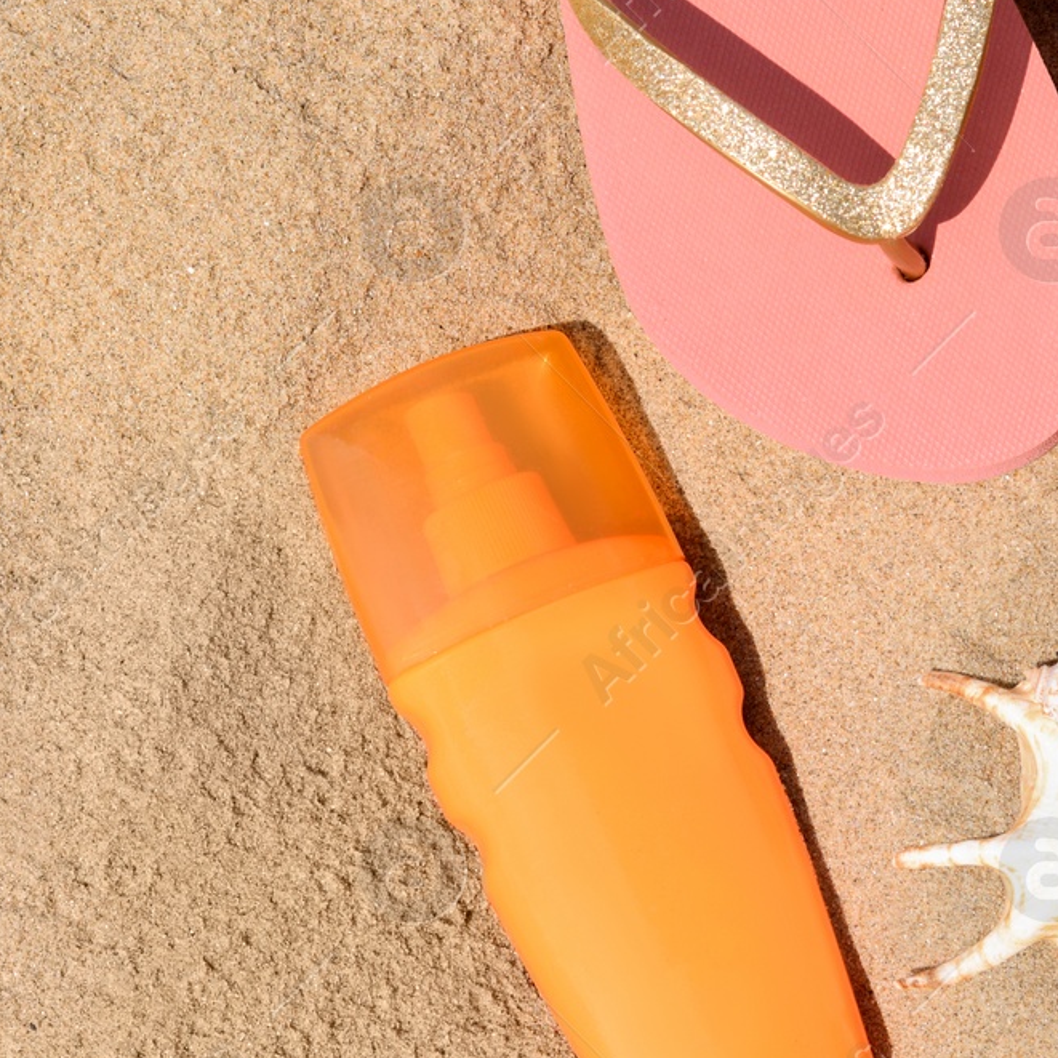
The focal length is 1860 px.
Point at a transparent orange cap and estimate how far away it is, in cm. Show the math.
Pixel: (477, 495)
Edge pixels: (332, 546), (626, 444)
Span in the image = √((626 - 332)² + (546 - 444)²) = 311 px
Real span ≈ 6.0 cm
Distance = focal length · real span / span in the image = 1860 · 6.0 / 311 = 35.9 cm
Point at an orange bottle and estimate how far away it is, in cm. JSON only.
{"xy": [593, 740], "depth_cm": 34.9}
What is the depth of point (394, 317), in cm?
38.1
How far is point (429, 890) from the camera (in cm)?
37.0
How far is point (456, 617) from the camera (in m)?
0.347
